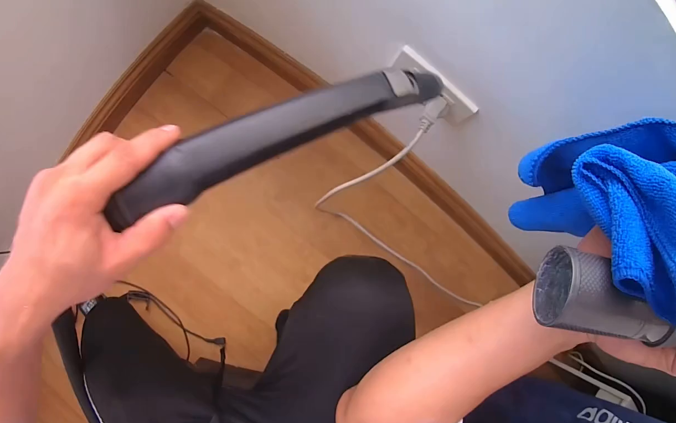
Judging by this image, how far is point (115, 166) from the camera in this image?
16.6 cm

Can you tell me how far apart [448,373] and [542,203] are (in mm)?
156

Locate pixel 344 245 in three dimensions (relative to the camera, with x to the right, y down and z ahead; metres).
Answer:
(0.013, 0.072, 0.731)

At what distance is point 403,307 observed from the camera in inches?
15.16

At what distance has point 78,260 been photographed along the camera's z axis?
0.495 ft

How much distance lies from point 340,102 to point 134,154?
0.480 feet

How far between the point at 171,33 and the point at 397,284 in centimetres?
67.7

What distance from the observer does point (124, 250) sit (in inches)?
7.05

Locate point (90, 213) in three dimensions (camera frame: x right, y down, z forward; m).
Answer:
(-0.138, 0.001, 0.154)

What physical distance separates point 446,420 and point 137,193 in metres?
0.294

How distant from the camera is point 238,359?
2.196ft

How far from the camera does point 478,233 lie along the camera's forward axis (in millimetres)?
703

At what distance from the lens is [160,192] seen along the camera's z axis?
0.640 feet

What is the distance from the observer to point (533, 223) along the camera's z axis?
0.271 meters

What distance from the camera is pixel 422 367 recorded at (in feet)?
0.795

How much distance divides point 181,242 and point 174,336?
21.1cm

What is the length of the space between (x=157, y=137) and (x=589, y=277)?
0.807 ft

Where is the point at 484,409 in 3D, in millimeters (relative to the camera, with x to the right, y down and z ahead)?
(293, 372, 533)
